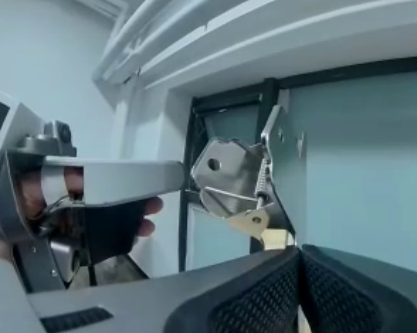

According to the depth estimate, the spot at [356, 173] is 92.4 centimeters from the camera.
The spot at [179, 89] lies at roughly 190.6 centimeters from the camera.
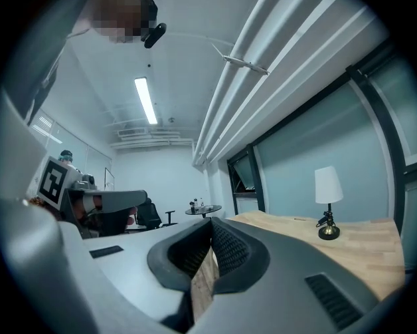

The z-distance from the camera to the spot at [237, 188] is 242.0 centimeters.
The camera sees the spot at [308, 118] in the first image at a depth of 117.8 centimeters.
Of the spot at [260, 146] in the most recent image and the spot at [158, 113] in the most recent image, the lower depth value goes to the spot at [260, 146] in the most recent image.
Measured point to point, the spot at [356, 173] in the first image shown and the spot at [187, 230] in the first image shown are 163.1 centimeters apart.
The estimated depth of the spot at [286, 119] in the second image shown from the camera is 97.2 centimeters.
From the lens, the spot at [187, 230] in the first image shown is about 212.5 centimeters away.
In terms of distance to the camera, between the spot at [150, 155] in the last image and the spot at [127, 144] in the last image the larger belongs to the spot at [150, 155] in the last image.
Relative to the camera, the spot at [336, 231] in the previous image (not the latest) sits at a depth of 100.2 centimeters.
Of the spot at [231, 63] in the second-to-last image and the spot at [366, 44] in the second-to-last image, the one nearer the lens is the spot at [366, 44] in the second-to-last image.
